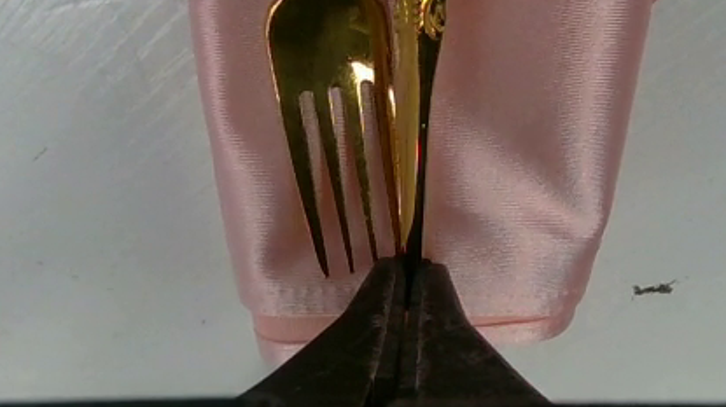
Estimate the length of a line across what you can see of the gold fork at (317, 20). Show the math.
Actual span ≈ 2.3 cm
Edge pixels: (269, 28), (384, 9)
Span in the image = √((384 − 269)² + (28 − 9)²) = 117 px
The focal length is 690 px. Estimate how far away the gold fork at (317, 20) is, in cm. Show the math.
Depth = focal length × actual span ÷ span in the image = 690 × 2.3 ÷ 117 = 13.6 cm
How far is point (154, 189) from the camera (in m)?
0.162
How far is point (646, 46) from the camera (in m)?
0.150
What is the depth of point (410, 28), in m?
0.125
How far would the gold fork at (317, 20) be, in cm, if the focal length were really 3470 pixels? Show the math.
Depth = focal length × actual span ÷ span in the image = 3470 × 2.3 ÷ 117 = 68.2 cm
